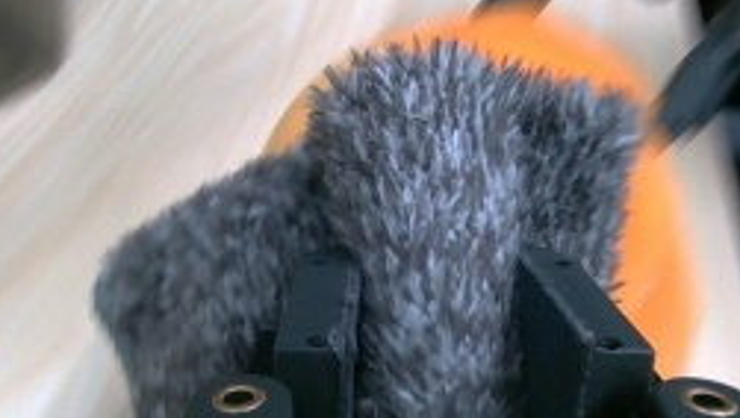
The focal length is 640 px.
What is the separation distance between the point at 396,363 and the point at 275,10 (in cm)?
27.5

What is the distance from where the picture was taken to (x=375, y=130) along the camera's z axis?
0.107 meters

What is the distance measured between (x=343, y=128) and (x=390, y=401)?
0.152 feet

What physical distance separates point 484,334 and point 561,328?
0.044ft

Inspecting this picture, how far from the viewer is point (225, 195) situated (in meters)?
0.114

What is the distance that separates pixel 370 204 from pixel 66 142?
18.3cm

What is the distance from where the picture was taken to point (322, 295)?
3.47 inches

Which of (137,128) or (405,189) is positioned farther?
(137,128)

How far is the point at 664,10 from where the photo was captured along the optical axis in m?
0.421

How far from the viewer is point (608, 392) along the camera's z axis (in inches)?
2.95

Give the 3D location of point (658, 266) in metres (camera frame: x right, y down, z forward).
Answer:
(0.072, 0.014, 0.157)

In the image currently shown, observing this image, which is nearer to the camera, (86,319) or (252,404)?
(252,404)

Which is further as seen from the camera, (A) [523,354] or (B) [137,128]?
(B) [137,128]

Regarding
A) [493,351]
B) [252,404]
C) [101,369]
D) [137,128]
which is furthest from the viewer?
[137,128]

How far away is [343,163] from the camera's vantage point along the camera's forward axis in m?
0.107

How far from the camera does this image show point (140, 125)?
0.842ft

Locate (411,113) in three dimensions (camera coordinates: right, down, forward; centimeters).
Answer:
(0.7, -1.6, 11.0)

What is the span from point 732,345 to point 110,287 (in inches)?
8.95

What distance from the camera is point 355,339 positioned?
8.9 centimetres

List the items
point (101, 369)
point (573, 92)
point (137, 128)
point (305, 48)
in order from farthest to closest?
point (305, 48)
point (137, 128)
point (101, 369)
point (573, 92)

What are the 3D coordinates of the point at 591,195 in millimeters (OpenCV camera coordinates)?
(40, -2, 115)

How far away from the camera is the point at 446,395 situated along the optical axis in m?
0.088
